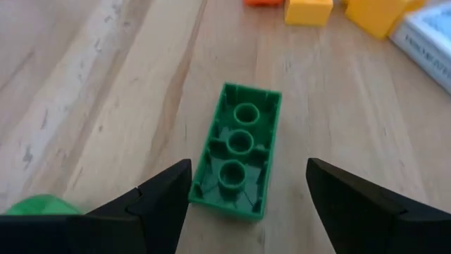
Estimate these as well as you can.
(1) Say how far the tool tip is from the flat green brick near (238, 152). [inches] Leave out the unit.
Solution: 0.4
